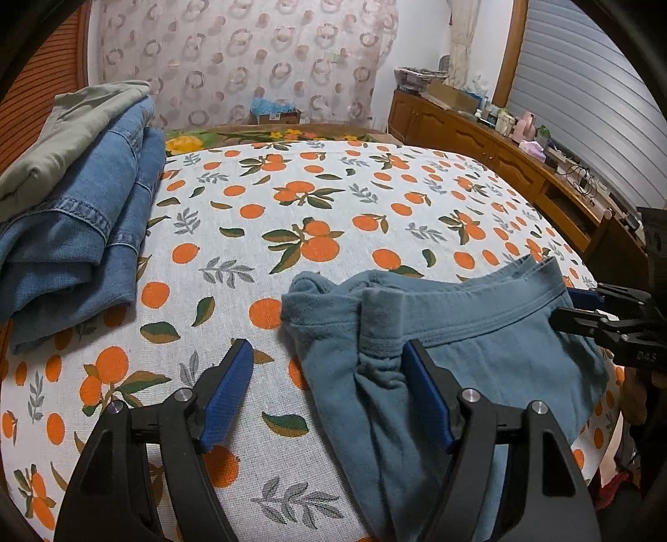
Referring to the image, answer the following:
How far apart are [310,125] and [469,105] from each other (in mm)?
1149

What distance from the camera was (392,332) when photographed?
112 millimetres

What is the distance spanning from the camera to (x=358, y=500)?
77 millimetres

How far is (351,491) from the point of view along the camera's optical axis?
84 mm

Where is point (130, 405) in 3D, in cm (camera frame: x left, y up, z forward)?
(9.8, -6.2, 8.9)

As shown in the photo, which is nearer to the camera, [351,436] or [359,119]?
[351,436]

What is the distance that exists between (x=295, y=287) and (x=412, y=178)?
8.93 inches

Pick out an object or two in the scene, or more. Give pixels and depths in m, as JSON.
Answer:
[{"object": "pants", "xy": [480, 346], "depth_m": 0.129}, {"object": "orange-print bed", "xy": [334, 200], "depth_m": 0.221}]

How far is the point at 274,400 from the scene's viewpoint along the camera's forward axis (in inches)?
4.27

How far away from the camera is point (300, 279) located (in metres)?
0.14

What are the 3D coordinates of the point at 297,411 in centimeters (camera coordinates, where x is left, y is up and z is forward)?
(1.3, -6.0, 10.7)

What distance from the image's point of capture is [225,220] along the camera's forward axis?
0.19 metres

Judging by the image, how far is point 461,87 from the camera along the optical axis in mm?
1343

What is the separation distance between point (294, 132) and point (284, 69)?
2.701 ft

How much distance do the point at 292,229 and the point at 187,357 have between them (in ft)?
0.38

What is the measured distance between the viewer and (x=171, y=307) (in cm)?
13.1

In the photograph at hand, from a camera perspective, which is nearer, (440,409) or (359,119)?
(440,409)

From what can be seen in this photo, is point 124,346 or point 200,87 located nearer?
point 124,346
